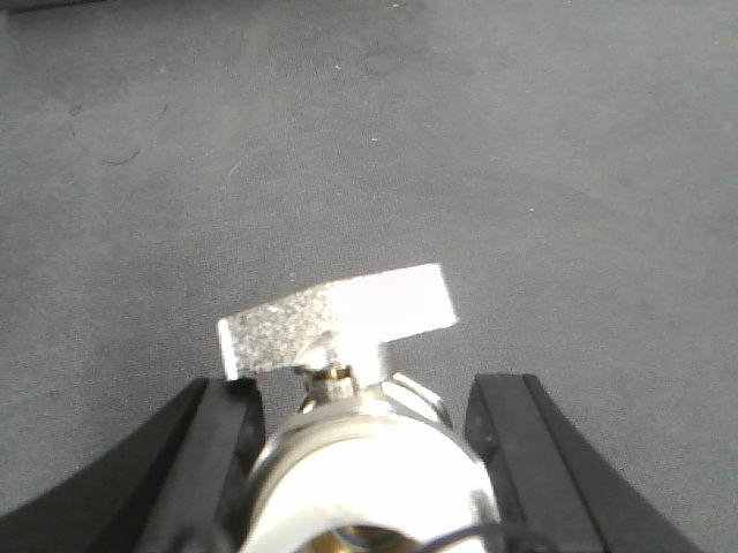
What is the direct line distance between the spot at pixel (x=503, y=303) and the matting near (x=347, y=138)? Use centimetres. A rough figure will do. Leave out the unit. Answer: 23
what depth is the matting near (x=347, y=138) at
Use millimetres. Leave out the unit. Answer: 574
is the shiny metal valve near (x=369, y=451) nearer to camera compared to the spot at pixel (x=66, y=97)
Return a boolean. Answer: True
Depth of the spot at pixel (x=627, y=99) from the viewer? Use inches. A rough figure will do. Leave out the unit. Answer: 24
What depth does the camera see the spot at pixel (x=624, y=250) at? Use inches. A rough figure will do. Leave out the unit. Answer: 19
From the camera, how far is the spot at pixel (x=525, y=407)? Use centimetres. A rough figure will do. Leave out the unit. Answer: 10
